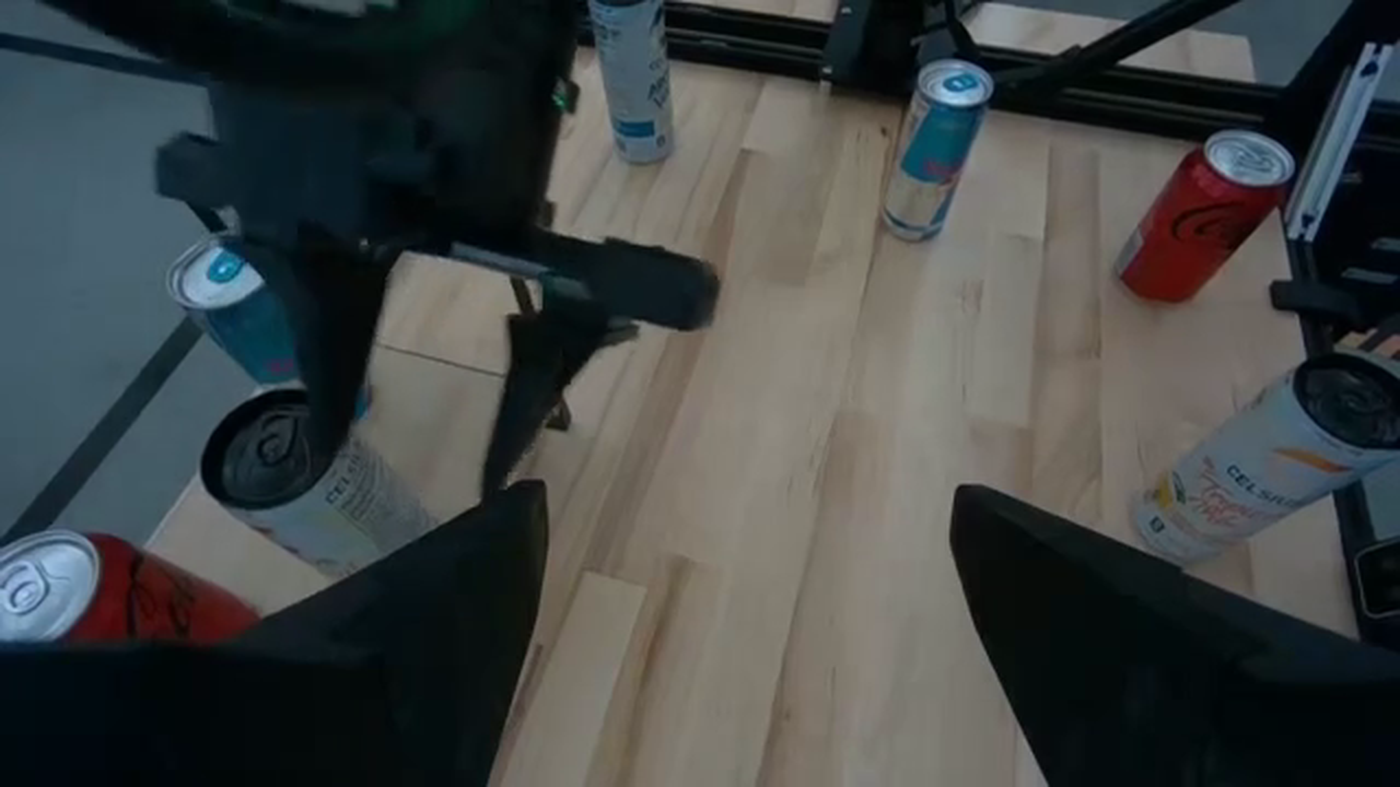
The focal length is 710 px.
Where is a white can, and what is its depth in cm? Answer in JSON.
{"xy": [1309, 438], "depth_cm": 33.1}
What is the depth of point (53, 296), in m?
1.69
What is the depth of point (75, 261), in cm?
174.7
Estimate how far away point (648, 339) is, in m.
0.55
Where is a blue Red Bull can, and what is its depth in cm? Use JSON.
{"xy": [222, 294], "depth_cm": 35.1}
